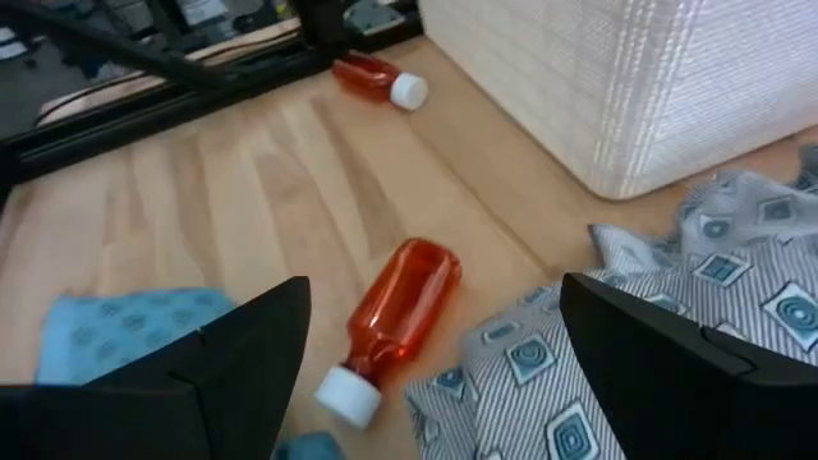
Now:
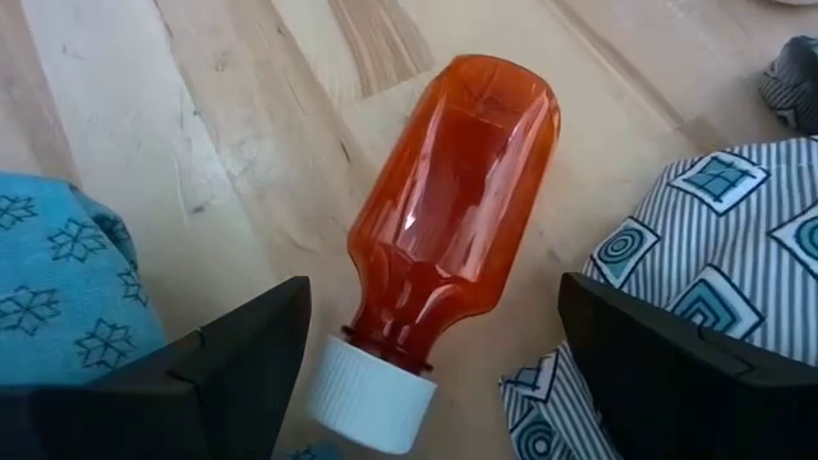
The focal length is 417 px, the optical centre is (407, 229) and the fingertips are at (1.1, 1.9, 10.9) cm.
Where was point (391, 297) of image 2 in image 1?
[364, 350]
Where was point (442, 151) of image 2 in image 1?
[398, 284]
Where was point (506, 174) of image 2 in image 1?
[429, 295]
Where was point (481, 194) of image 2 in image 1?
[415, 304]
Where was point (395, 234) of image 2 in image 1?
[369, 322]
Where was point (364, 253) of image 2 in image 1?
[351, 329]
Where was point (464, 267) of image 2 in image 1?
[403, 338]
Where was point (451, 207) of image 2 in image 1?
[399, 310]
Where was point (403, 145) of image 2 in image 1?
[376, 282]
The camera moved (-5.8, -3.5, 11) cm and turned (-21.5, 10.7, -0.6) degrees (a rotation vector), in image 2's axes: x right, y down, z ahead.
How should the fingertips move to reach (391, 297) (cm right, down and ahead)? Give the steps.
Same point in image 1: (364, 350)
Lens distortion: small
Corrected for the turn = (364, 350) rotated by (21.5, -10.7, 0.6) degrees = (285, 190)
Disparity in y = 190 - 297 = -107 px
Pixels from centre = 190 - 229 = -39 px
Depth = (focal length * move down - pixels from centre * move ahead) / disparity = (417 * (-3.5) - (-39) * 11) / (-107) = (-1459.5 - (-429)) / (-107) = -1030.5 / (-107) = 9.6 cm
Right of the camera = (x - centre x) * depth / focal length = (391 - 407) * 9.6 / 417 = -0.4 cm
Down from the camera = (y - centre y) * depth / focal length = (297 - 229) * 9.6 / 417 = 1.6 cm
Offset = (right, down, depth) - fingertips = (-0.4, 1.6, 9.6) - (1.1, 1.9, 10.9) = (-1.5, -0.3, -1.3) cm
Between the fingers? yes
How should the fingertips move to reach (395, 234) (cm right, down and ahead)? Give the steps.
Same point in image 1: (369, 322)
Lens distortion: small
Corrected for the turn = (369, 322) rotated by (21.5, -10.7, 0.6) degrees = (288, 163)
Disparity in x = 288 - 395 = -107 px
Pixels from centre = 288 - 407 = -119 px
Depth = (focal length * move right - pixels from centre * move ahead) / disparity = (417 * (-5.8) - (-119) * 11) / (-107) = (-2418.6 - (-1309)) / (-107) = -1109.6 / (-107) = 10.4 cm
Right of the camera = (x - centre x) * depth / focal length = (395 - 407) * 10.4 / 417 = -0.3 cm
Down from the camera = (y - centre y) * depth / focal length = (234 - 229) * 10.4 / 417 = 0.1 cm
Offset = (right, down, depth) - fingertips = (-0.3, 0.1, 10.4) - (1.1, 1.9, 10.9) = (-1.4, -1.8, -0.5) cm
Between the fingers? no
